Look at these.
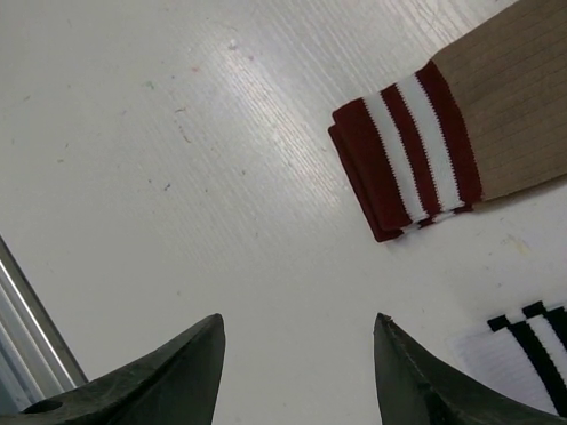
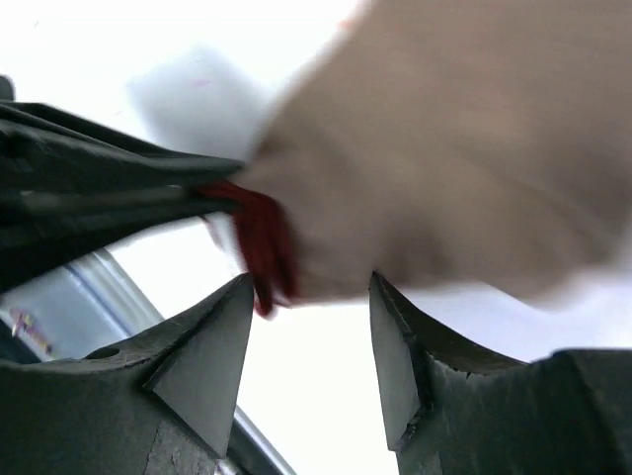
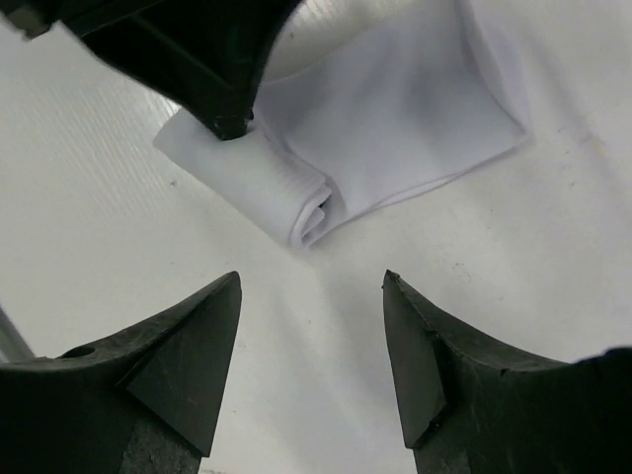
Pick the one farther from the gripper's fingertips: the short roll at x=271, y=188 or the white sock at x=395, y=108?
The white sock.

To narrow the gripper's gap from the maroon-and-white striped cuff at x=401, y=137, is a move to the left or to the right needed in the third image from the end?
Right.

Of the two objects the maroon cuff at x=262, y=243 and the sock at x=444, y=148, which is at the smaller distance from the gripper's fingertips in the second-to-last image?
The maroon cuff.

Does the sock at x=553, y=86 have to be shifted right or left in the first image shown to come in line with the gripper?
Left.

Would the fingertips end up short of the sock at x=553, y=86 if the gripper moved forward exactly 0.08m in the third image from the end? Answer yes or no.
Yes.

